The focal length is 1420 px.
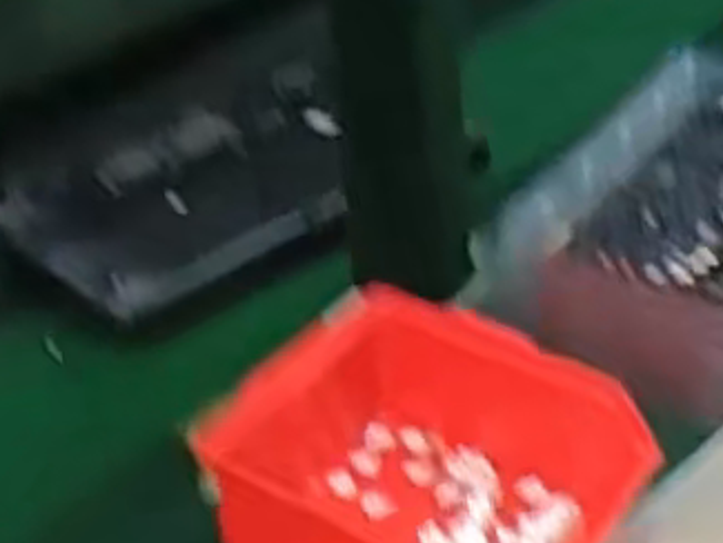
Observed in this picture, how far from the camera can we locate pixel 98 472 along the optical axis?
0.58 m

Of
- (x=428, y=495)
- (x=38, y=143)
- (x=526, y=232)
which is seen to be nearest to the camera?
(x=428, y=495)

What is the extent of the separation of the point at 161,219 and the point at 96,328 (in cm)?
9.9

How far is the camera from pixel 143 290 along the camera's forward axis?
689 millimetres

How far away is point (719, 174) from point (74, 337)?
0.32 metres

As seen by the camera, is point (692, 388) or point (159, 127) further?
point (159, 127)

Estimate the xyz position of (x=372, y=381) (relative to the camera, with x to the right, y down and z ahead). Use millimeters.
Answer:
(5, 47, 609)

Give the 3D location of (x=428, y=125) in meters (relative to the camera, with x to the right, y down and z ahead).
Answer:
(0.029, -0.064, 0.623)

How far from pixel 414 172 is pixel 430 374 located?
9.1 centimetres

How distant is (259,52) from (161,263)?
0.789 ft

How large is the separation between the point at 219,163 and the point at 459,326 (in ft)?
0.89

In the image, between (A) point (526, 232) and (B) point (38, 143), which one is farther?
(B) point (38, 143)

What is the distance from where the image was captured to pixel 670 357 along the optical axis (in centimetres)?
61.4

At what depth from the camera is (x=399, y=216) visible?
63.8cm

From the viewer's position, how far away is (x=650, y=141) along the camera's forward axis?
70.3 centimetres

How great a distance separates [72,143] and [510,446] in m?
0.36

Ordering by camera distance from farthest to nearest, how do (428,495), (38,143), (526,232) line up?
(38,143) > (526,232) > (428,495)

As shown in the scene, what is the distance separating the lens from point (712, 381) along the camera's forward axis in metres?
0.60

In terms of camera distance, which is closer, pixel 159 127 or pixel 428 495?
pixel 428 495

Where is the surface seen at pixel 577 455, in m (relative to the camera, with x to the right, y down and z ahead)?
(0.085, 0.072, 0.565)

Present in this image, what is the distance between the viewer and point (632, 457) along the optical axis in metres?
0.55

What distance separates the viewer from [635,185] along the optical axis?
2.211ft

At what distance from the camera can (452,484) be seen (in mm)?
583
